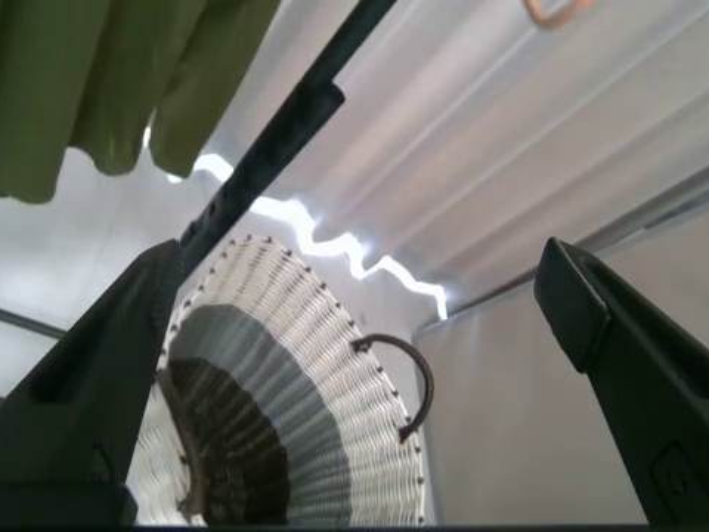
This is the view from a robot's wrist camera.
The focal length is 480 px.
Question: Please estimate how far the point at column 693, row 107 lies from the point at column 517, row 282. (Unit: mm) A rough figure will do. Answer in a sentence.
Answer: That's roughly 634 mm.

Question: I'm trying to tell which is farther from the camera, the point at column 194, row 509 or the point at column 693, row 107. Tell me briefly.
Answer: The point at column 693, row 107.

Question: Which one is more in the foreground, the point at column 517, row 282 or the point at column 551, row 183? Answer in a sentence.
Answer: It's the point at column 551, row 183.

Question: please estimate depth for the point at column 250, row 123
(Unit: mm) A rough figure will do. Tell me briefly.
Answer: Around 1154 mm.

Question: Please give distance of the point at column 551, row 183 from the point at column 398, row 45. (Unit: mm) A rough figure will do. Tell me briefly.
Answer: Somewhere around 577 mm.

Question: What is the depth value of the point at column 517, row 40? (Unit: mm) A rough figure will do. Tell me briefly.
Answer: 1016 mm or so.

